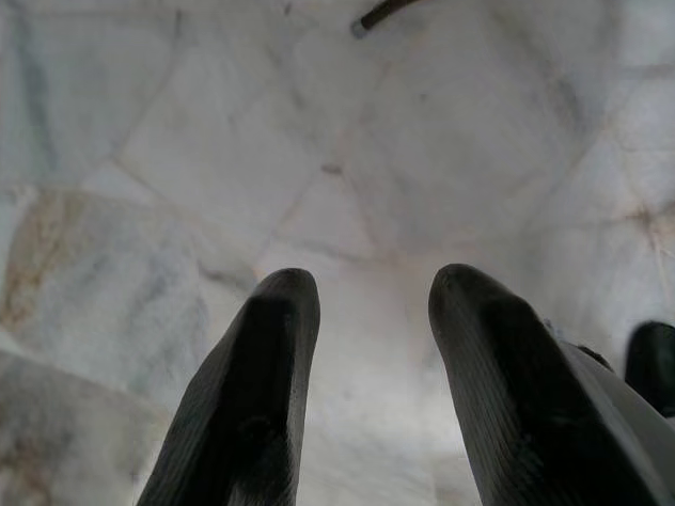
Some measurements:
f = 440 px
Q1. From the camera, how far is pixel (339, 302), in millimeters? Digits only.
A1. 687

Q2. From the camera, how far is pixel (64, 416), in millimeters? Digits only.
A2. 806

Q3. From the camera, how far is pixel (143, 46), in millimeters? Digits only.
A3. 826

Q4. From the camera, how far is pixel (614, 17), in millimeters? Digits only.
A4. 636

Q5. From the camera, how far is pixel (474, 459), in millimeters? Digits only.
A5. 76

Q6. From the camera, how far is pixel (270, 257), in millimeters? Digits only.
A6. 709

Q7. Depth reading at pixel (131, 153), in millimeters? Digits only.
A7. 810

